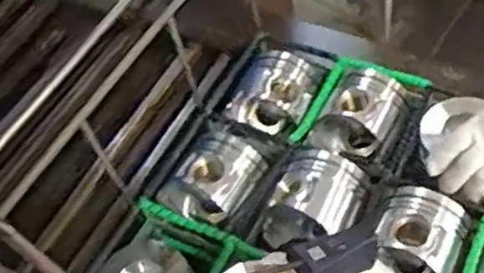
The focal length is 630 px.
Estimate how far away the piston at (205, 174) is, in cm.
81.6
